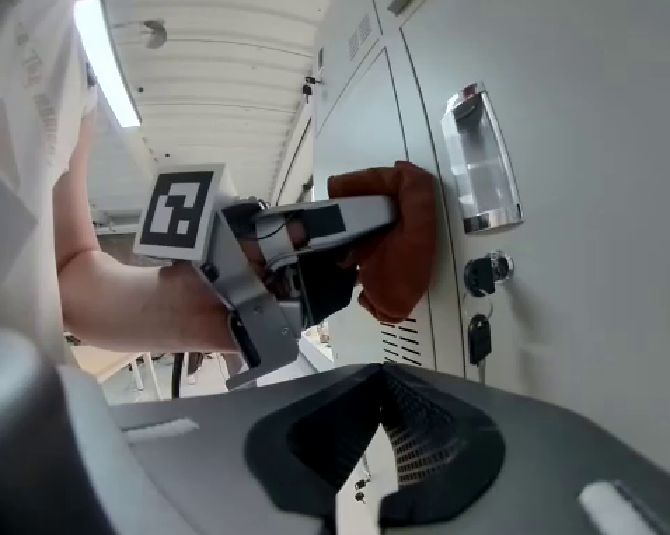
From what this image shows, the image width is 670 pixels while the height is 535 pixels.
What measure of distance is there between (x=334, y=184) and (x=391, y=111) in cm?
12.1

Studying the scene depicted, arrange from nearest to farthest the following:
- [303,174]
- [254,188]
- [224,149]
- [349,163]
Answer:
[349,163] < [224,149] < [303,174] < [254,188]

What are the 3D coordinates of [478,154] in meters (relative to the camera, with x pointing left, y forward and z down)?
(-0.092, 0.109, -0.076)

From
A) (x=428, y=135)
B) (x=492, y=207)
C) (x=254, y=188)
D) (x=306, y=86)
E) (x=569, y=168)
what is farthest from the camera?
(x=254, y=188)

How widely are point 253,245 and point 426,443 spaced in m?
0.140

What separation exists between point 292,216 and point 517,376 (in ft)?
0.597

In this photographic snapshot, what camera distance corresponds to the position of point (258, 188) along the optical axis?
357.4cm

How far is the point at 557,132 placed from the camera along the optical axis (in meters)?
0.060

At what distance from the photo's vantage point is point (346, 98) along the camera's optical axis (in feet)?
0.924

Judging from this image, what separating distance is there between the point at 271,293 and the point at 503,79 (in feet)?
0.681

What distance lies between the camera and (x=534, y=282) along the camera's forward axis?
0.281 feet

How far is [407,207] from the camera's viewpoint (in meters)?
0.142

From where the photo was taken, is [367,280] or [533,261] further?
[367,280]

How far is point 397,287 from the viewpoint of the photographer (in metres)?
0.150

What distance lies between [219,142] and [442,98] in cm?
297.5

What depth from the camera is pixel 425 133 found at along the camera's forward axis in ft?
0.493

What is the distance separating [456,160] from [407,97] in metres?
0.098

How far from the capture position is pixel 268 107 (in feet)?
6.157

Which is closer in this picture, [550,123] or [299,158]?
[550,123]

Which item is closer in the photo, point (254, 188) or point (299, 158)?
point (299, 158)

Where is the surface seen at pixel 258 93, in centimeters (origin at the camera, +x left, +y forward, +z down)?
(80.4, 167.6, -162.0)

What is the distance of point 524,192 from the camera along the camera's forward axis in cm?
8.5

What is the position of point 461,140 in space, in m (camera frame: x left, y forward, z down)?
(-0.087, 0.119, -0.092)
